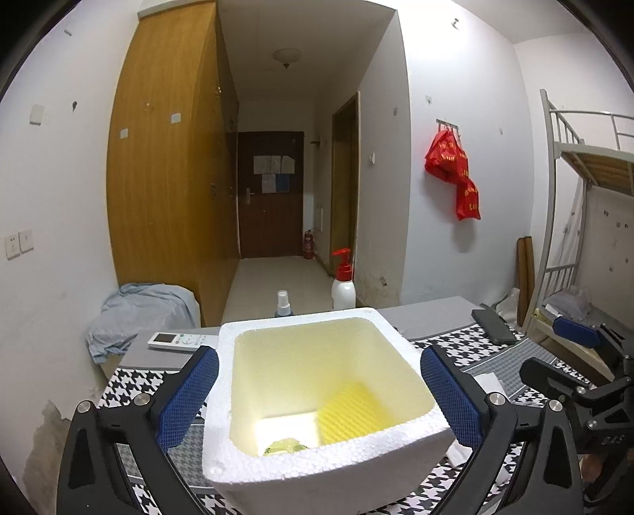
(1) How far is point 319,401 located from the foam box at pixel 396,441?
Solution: Approx. 19.3 centimeters
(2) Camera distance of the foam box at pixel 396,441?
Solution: Approx. 11.4 centimeters
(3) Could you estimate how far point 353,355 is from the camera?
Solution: Approx. 27.3 centimeters
